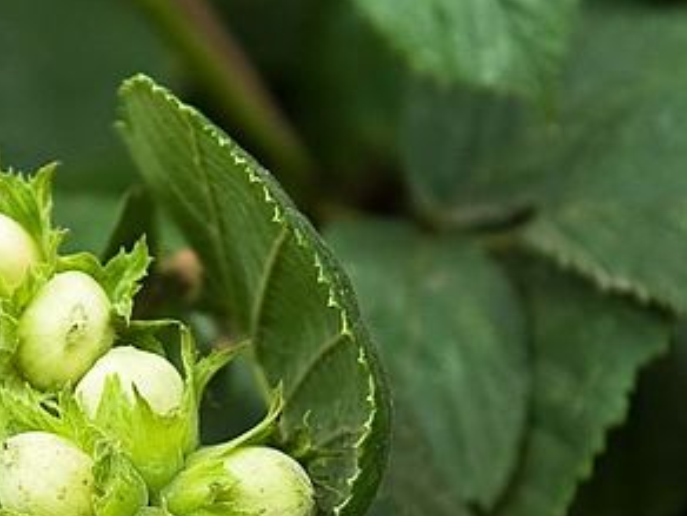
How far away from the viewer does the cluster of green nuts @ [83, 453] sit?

405 mm

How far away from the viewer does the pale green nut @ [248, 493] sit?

407 mm

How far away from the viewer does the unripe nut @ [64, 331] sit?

414 mm

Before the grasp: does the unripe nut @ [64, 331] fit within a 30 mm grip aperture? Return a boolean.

True

